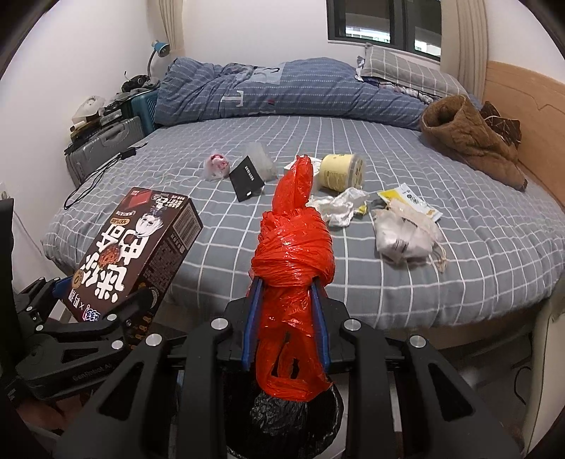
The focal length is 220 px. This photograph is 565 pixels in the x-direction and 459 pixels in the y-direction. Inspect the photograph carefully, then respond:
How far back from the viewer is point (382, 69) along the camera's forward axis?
0.785 metres

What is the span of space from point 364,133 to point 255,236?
2.168 feet

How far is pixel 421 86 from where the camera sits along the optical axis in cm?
76.7

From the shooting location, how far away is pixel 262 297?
0.355 feet

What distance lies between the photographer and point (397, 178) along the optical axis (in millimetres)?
447

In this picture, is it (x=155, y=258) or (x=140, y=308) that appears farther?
(x=155, y=258)

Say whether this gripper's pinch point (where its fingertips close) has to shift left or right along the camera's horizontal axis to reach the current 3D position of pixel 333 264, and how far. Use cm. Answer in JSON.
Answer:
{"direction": "right", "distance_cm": 2.5}

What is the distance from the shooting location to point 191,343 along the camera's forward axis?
0.063m

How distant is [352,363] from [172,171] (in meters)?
0.592

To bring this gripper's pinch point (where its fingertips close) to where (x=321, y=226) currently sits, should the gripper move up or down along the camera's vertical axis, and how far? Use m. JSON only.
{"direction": "up", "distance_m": 0.039}

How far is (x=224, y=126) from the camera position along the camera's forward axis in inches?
33.96

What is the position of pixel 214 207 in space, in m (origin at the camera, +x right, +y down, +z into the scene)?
(-0.134, -0.041, 0.379)

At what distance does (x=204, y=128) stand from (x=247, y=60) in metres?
0.619

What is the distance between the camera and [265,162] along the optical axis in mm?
441

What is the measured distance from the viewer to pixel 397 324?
0.815 feet

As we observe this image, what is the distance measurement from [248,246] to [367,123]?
34.55 inches

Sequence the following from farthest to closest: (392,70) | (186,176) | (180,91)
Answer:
(180,91)
(392,70)
(186,176)

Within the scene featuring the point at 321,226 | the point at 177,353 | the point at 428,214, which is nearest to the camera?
the point at 177,353

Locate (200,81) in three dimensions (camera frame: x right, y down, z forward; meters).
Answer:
(-0.463, -0.789, 0.889)

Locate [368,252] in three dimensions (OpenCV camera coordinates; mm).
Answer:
(109, 30, 279)

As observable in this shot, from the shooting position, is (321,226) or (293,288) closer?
(293,288)

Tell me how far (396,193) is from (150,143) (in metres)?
0.997

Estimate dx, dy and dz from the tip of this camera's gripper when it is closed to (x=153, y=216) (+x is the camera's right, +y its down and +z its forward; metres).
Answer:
(-0.118, -0.048, 0.034)

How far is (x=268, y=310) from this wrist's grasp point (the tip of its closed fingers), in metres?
0.024

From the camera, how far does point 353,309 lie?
250 millimetres

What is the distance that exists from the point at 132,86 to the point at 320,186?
1308mm

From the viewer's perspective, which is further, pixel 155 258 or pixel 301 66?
pixel 301 66
